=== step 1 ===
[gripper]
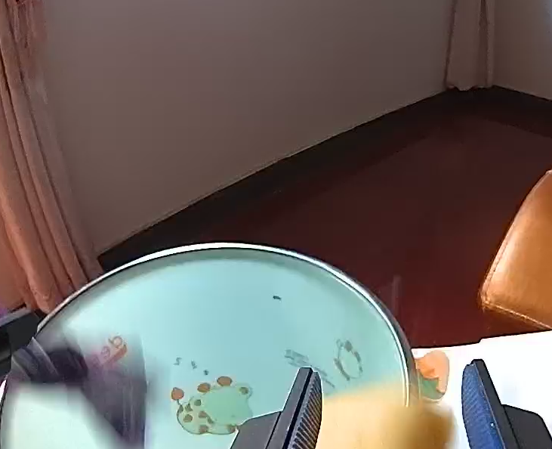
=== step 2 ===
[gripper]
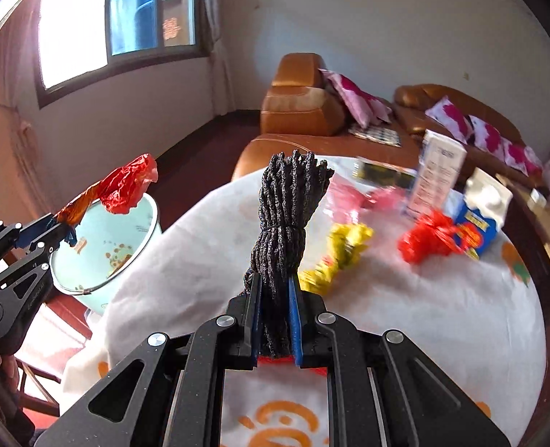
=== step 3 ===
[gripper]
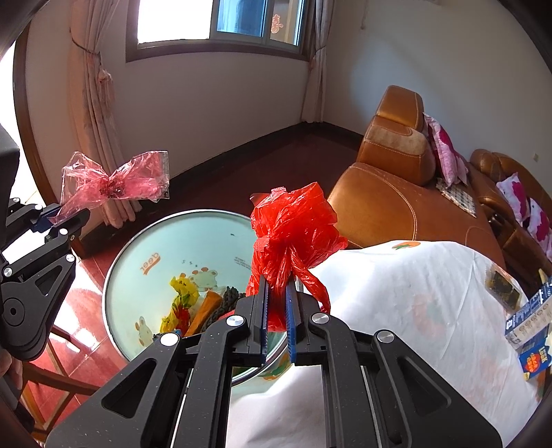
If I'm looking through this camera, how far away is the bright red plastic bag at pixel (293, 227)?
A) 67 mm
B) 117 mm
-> B)
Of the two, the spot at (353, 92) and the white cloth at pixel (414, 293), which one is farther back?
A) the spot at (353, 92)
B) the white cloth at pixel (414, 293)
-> A)
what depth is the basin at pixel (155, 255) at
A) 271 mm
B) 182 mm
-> A)
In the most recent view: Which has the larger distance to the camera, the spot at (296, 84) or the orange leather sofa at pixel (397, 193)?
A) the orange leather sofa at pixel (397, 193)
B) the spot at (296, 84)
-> B)
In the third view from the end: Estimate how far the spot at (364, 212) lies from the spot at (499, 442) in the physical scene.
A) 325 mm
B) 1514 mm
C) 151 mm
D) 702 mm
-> B)
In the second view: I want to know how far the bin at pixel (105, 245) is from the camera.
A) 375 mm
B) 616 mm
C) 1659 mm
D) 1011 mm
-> A)
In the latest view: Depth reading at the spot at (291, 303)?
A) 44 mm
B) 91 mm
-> B)
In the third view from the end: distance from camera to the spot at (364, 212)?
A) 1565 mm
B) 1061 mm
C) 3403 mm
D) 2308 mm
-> A)
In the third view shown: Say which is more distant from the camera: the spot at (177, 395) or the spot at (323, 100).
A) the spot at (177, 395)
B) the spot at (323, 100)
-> B)
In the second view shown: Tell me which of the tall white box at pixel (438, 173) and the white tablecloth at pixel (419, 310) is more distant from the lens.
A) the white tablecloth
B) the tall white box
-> B)
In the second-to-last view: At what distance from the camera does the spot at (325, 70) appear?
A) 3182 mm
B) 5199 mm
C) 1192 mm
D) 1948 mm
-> C)
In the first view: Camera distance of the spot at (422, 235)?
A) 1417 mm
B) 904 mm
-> A)
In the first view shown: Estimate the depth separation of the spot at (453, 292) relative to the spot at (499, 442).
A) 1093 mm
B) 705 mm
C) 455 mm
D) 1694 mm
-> A)
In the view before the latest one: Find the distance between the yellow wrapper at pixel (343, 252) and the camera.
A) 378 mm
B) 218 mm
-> B)
